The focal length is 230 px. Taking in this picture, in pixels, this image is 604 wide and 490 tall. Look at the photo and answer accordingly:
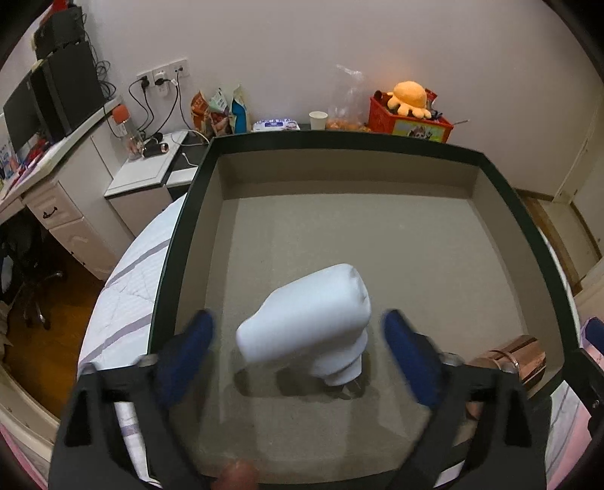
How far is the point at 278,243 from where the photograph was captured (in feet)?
0.590

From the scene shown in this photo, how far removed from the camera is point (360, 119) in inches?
35.98

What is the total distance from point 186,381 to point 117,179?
1.012 metres

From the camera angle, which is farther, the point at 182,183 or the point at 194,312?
the point at 182,183

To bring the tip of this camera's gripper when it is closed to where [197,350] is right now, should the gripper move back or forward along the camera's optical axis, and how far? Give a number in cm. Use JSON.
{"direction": "back", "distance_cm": 4.4}

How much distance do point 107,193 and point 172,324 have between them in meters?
0.946

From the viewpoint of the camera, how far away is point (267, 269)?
0.548 ft

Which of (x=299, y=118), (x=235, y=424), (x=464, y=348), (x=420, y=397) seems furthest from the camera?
(x=299, y=118)

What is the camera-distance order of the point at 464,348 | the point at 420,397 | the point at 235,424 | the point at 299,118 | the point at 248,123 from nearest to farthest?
the point at 420,397, the point at 235,424, the point at 464,348, the point at 248,123, the point at 299,118

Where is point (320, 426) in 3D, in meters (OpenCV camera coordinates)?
(0.014, 0.104, 0.106)

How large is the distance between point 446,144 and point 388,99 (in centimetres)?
81.0

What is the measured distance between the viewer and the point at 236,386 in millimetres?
120

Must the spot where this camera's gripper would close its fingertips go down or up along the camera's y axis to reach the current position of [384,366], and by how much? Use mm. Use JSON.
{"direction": "down", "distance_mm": 40}

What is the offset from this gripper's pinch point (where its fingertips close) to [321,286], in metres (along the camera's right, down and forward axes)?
(0.010, -0.020, -0.040)

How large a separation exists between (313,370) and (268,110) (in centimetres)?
103.6

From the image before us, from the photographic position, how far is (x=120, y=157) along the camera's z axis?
0.764m

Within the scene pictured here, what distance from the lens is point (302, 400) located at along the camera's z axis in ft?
0.380

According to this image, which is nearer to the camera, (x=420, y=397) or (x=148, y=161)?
(x=420, y=397)

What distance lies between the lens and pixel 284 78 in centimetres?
77.1

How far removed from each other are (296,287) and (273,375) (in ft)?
0.221

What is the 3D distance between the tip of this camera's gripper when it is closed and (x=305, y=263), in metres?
0.046

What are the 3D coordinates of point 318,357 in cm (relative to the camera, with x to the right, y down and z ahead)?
(1.0, 4.9, 9.7)

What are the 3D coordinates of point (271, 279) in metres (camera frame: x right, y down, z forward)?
(-0.018, 0.022, 0.162)

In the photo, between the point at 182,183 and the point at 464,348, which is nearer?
the point at 464,348

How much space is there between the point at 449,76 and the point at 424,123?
404mm

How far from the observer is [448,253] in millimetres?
174

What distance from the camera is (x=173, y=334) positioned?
103 millimetres
